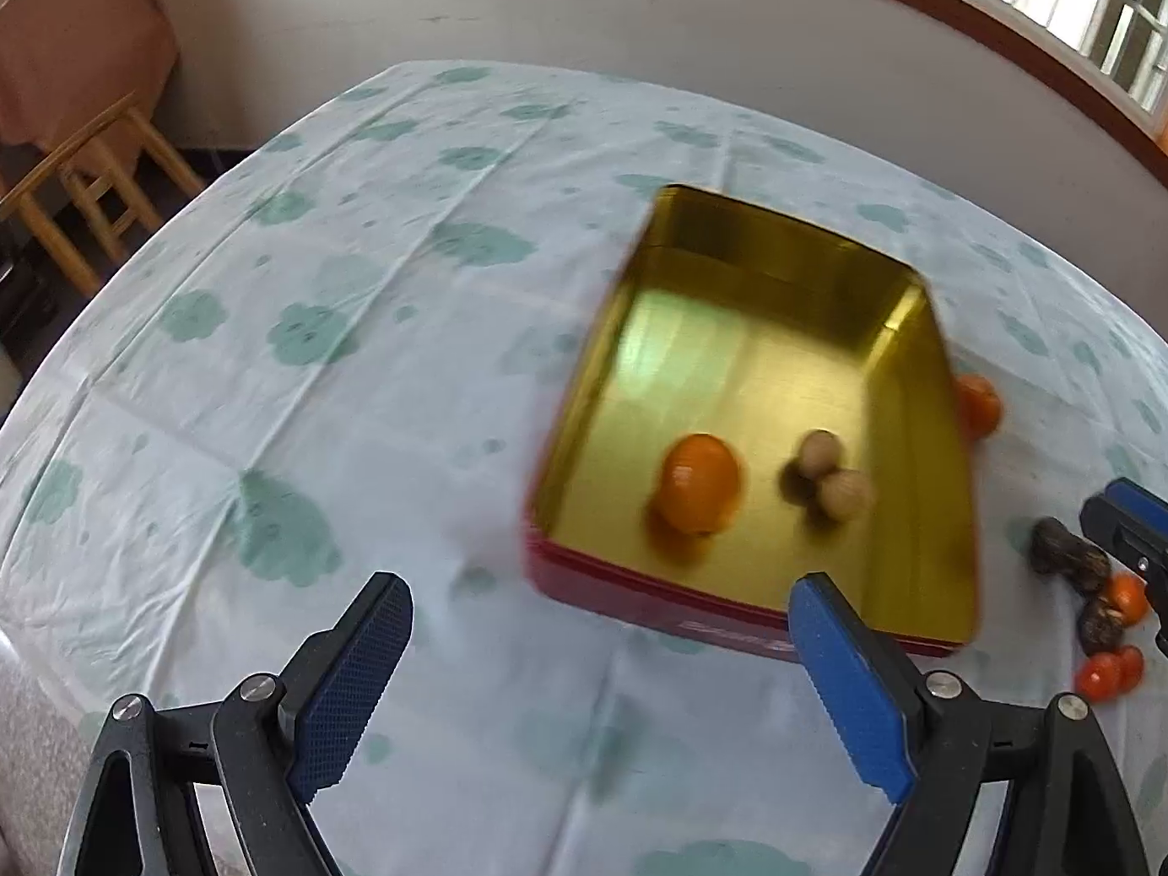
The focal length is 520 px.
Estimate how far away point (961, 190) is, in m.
0.798
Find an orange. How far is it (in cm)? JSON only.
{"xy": [700, 469], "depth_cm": 19.4}
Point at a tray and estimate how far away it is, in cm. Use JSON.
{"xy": [747, 325], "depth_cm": 28.9}
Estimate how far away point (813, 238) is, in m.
0.282
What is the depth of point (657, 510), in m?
0.218
